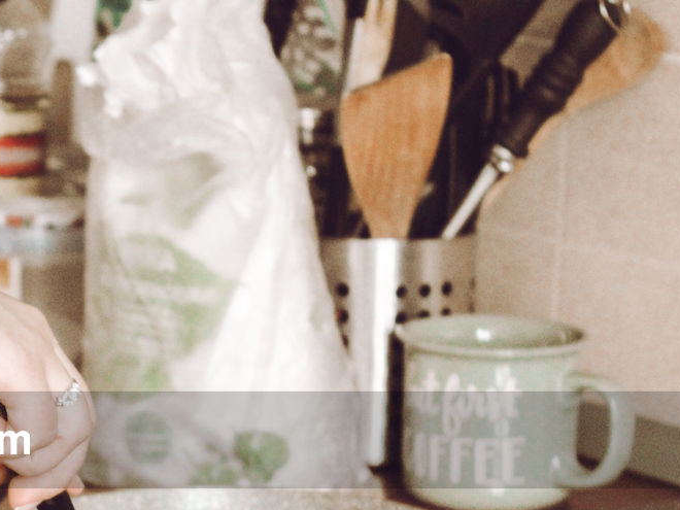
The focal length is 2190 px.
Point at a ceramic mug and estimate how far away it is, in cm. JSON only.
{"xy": [500, 412], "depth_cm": 127.6}
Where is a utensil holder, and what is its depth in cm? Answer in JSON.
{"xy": [387, 304], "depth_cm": 136.6}
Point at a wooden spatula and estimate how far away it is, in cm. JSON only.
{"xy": [395, 141], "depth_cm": 131.2}
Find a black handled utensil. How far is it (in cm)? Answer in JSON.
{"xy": [57, 504], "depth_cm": 105.1}
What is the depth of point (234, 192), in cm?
129.0
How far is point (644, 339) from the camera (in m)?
1.334
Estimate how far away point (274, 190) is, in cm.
129.2
